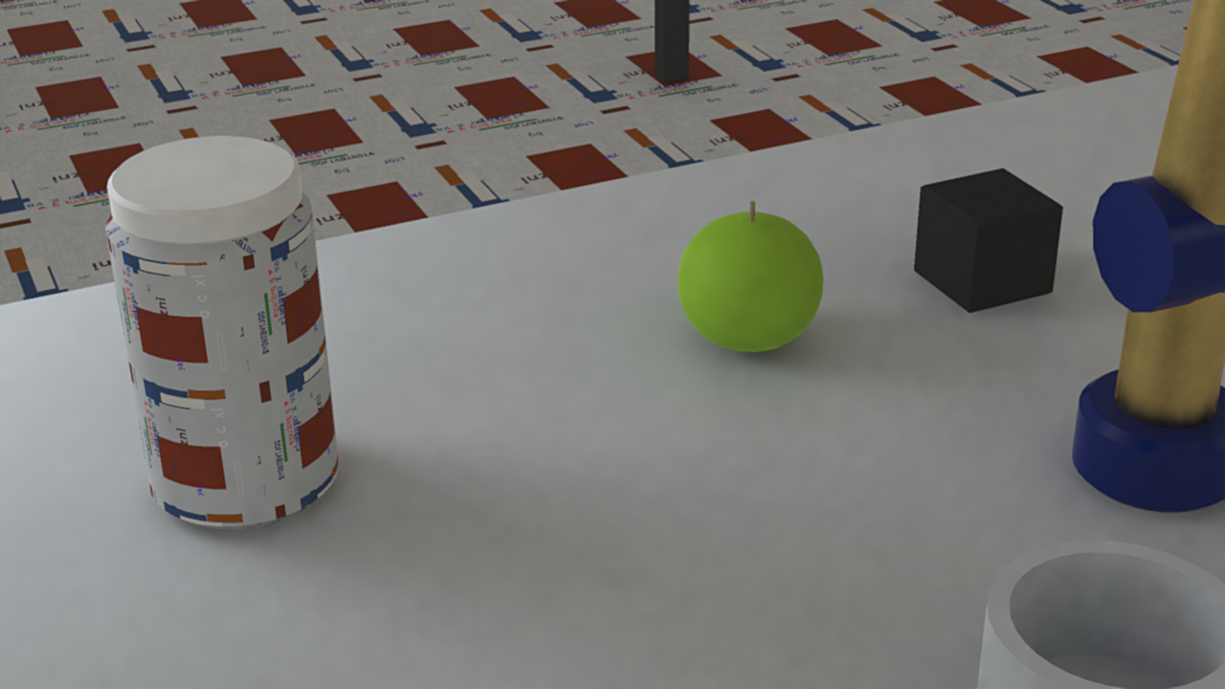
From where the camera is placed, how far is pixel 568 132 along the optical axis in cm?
269.3

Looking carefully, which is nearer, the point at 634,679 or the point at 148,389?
the point at 634,679

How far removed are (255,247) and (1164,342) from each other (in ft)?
1.211

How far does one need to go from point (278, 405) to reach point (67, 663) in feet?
0.425

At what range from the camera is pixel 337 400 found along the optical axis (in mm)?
851

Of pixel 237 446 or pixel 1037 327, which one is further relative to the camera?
pixel 1037 327

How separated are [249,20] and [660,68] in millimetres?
777

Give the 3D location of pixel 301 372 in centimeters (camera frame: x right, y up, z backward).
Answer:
(-12.7, -1.2, -73.8)

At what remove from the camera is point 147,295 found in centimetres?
70.4

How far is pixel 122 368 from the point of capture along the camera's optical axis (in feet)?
2.886

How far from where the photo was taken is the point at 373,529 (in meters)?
0.760

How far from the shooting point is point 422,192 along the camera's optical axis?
2.514m

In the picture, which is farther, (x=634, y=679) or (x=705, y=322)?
(x=705, y=322)

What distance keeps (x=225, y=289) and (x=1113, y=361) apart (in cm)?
43.2

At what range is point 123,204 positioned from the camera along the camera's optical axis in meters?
0.695

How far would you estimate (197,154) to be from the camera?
73.2 centimetres

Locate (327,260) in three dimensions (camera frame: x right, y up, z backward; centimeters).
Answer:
(-15.5, 4.6, -97.8)

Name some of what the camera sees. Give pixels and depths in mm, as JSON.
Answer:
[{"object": "jar", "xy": [224, 329], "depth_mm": 708}]
